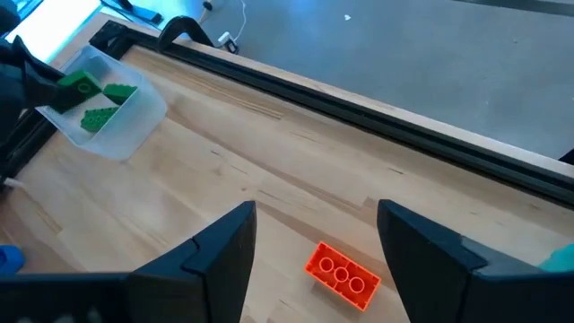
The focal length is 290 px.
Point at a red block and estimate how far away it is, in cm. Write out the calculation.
Pixel: (342, 271)
Edge pixels: (311, 256), (373, 295)
Size in pixels = sqrt((373 - 311)**2 + (295 - 256)**2) = 73 px
True size ~ 6.6 cm
Distance = focal length * true size / size in pixels = 290 * 6.6 / 73 = 26.2 cm
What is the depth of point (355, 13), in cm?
172.3
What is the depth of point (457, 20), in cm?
151.0
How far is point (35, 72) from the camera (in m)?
0.339
